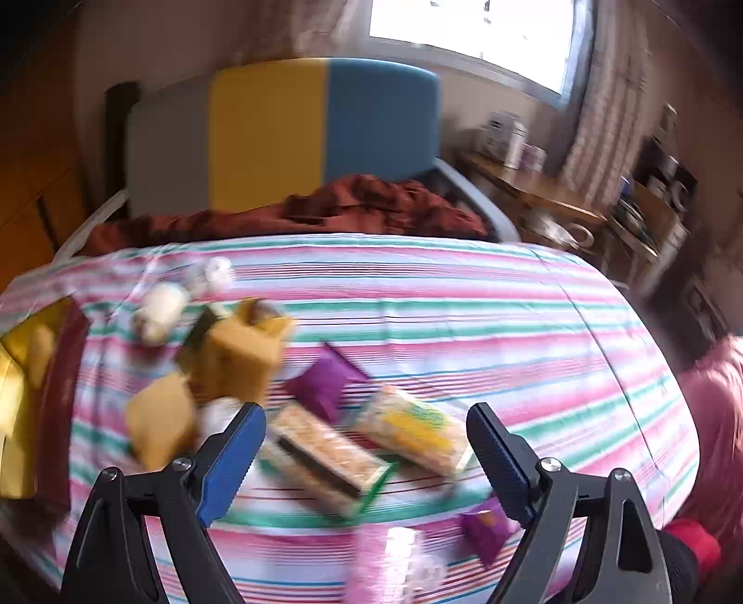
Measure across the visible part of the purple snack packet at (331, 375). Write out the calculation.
Actual size ≈ 5.4 cm
Edge pixels: (306, 407), (346, 358)
Size in the image = sqrt((346 - 306)^2 + (407 - 358)^2) = 63 px
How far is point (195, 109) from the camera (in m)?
0.600
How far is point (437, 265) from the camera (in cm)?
40.4
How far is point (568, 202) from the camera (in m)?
0.769
